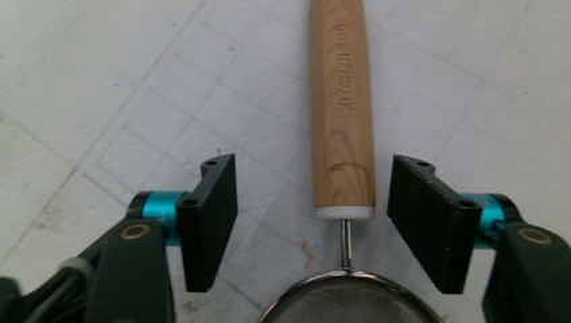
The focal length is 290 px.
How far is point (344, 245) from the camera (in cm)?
10.5
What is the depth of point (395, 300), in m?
0.098
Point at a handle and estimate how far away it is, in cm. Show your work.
Position in the image: (341, 120)
Edge pixels: (311, 110), (370, 108)
Apparent span = √((370 - 311)² + (110 - 108)²) = 59 px
True span ≈ 2.1 cm
Distance from the camera = focal length · true span / apparent span = 290 · 2.1 / 59 = 10.3 cm
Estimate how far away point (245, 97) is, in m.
0.126
